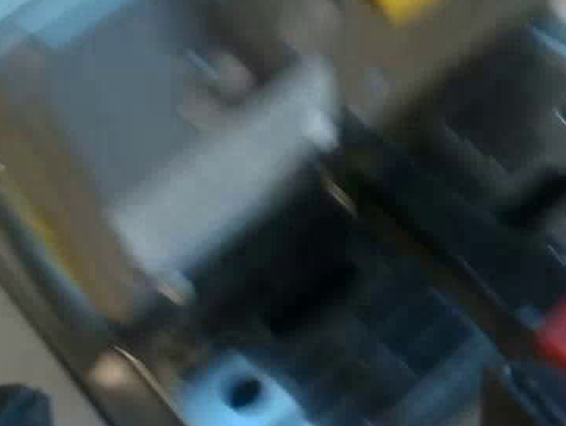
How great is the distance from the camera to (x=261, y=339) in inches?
17.05

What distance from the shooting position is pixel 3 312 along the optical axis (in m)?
0.474

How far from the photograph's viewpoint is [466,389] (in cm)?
41.1

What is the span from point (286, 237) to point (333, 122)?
0.675 feet

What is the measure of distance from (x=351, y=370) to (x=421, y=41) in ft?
0.631

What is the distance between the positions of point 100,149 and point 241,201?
5.3cm

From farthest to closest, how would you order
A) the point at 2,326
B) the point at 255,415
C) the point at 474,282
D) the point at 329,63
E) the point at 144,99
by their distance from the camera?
the point at 2,326
the point at 255,415
the point at 474,282
the point at 329,63
the point at 144,99

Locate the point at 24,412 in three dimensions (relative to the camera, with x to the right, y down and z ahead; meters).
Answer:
(-0.027, 0.021, 0.096)

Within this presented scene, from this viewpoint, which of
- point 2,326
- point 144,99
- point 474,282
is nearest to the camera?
point 144,99

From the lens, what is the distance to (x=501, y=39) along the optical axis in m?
0.520

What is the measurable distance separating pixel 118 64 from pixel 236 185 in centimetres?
5.9

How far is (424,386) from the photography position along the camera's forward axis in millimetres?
411

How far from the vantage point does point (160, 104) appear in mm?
213

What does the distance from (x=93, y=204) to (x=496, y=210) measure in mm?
276

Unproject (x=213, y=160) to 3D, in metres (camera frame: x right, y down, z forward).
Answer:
(-0.017, -0.013, 0.236)

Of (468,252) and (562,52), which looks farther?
(562,52)

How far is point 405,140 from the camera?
19.25 inches

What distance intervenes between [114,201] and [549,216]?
278mm

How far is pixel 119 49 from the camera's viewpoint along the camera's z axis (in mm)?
197

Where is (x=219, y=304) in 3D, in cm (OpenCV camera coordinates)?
(-3.0, 4.3, 44.7)

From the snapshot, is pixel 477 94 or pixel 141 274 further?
pixel 477 94

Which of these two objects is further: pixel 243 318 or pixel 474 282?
pixel 243 318

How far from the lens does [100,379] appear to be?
43.7 cm
